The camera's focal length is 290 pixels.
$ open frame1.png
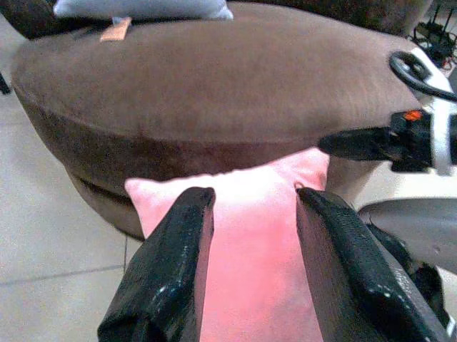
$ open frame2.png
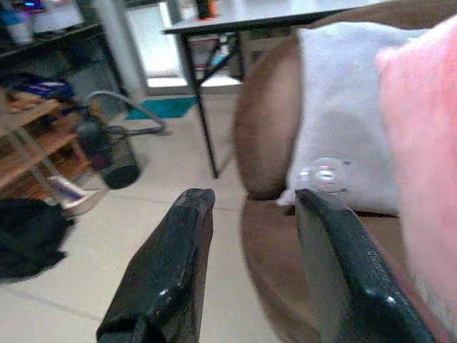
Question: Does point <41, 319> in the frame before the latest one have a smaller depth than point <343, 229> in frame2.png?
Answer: no

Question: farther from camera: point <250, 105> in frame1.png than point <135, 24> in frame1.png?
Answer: no

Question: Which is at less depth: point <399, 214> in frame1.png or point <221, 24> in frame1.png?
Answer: point <399, 214> in frame1.png

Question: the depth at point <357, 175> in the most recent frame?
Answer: 0.585 m

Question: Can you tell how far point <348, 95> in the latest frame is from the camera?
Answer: 0.597 m

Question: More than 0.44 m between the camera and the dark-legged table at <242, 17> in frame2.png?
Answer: yes

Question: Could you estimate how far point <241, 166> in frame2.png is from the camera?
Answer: 0.706 m

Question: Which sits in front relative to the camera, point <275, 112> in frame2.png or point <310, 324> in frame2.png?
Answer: point <310, 324> in frame2.png

